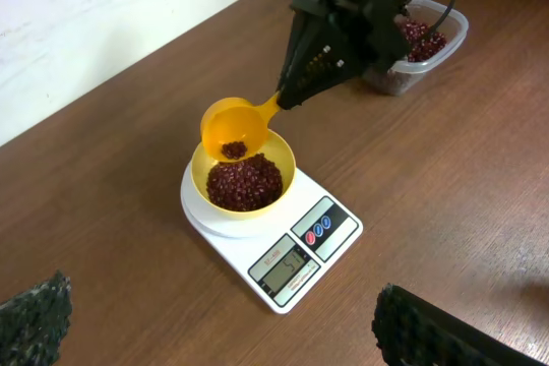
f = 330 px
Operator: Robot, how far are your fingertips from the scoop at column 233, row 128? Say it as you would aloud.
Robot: twenty-five centimetres
